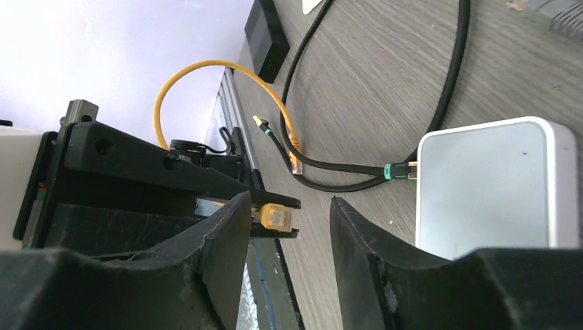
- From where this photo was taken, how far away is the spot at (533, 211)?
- 13.0cm
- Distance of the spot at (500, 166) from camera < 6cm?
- no
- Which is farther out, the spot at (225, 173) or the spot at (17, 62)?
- the spot at (17, 62)
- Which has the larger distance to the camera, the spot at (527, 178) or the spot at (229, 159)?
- the spot at (229, 159)
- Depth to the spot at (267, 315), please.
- 39.5cm
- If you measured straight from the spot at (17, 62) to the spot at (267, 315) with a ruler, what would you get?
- 66.4cm
